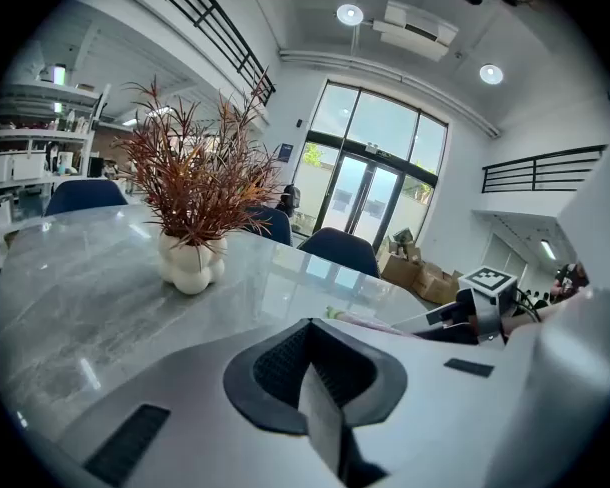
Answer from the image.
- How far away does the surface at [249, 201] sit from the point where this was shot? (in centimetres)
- Close to 18.4 cm.
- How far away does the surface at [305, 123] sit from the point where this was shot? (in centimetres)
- Close to 310.3 cm.
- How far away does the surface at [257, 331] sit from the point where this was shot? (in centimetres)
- Close to 17.8 cm.
